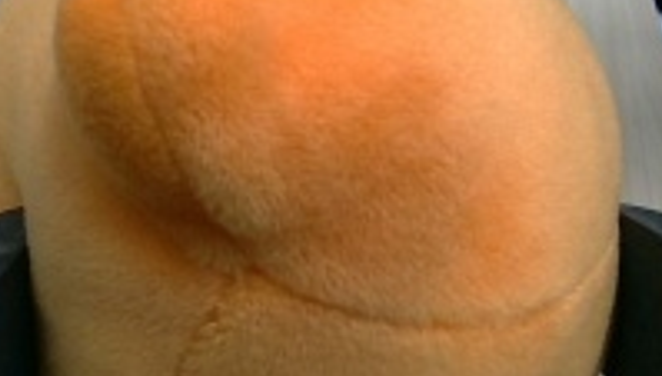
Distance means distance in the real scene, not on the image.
From the spot at (494, 24) to the spot at (111, 68) it is 0.036 m.
The distance from the camera to the plush at pixel (277, 247) is 0.063 m.
The plush at pixel (277, 247) and the spot at (314, 188) sit about 0.006 m from each other.
The spot at (314, 188) appears at a camera distance of 0.062 m.
